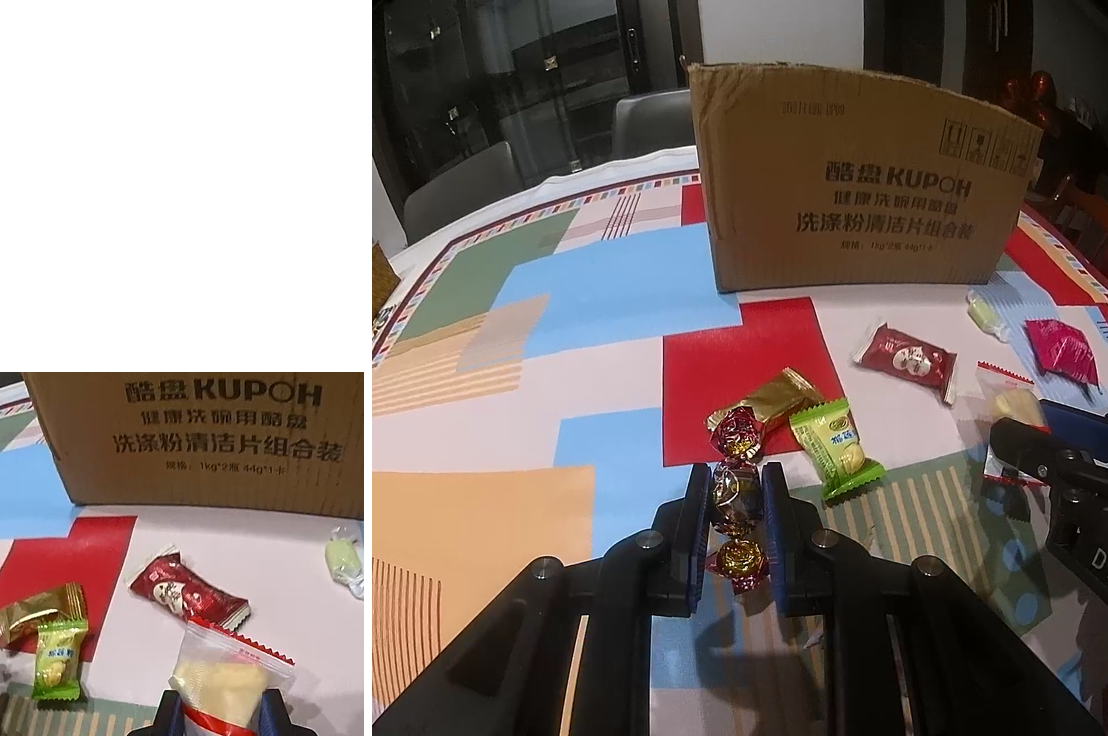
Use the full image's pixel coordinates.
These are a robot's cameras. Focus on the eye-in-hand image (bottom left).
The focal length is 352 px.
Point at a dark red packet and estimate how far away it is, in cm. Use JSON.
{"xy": [186, 593], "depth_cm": 16.8}
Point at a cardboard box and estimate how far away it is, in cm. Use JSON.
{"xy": [232, 418], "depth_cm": 16.9}
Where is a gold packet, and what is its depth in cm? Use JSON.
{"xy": [39, 613], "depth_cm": 17.7}
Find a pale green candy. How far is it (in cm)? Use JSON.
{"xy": [343, 561], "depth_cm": 18.6}
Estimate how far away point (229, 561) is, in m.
0.203
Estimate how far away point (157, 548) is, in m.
0.212
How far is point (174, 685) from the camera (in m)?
0.120
